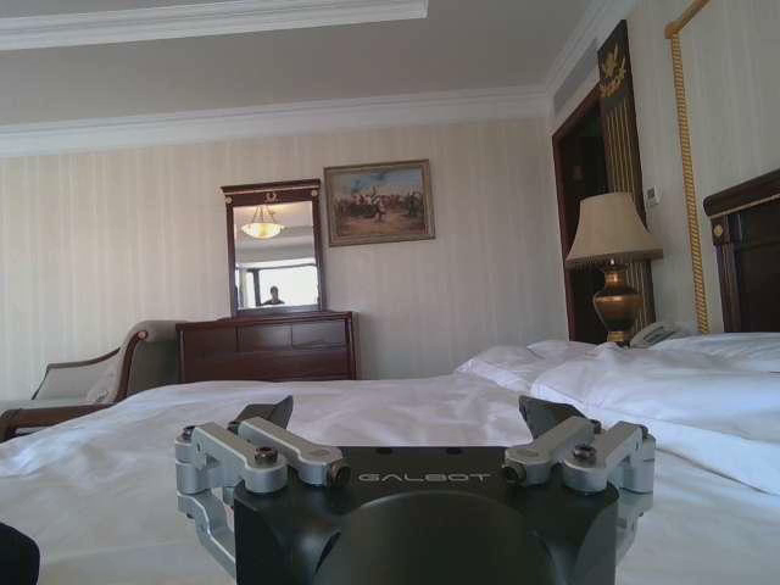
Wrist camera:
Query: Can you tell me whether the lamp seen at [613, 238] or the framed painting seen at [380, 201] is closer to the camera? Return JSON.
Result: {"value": "lamp"}
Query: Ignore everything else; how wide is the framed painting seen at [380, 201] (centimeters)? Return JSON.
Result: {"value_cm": 77}
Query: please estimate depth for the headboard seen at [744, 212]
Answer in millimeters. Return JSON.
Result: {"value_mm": 1643}
